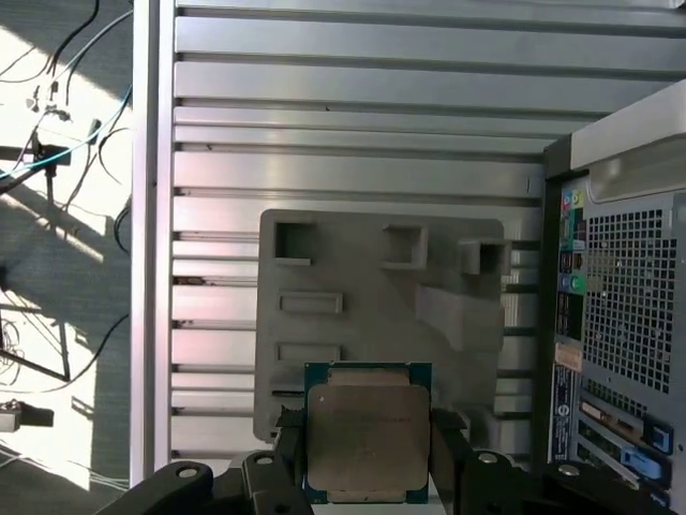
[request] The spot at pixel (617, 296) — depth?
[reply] Its depth is about 29.4 centimetres.
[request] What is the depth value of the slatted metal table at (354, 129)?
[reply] 38.1 centimetres.
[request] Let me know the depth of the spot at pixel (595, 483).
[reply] The camera is 10.3 centimetres from the spot at pixel (595, 483).
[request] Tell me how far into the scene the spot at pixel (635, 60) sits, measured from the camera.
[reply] The camera is 38.3 centimetres from the spot at pixel (635, 60).
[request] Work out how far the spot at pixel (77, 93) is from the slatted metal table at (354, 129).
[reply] Just about 113.9 centimetres.
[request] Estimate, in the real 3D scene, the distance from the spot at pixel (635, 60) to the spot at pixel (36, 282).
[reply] roughly 140.8 centimetres
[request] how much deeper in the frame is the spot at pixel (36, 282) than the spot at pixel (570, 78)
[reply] Roughly 80.7 centimetres farther from the camera.
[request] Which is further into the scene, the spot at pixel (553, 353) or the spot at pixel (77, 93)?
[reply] The spot at pixel (77, 93), I'd say.
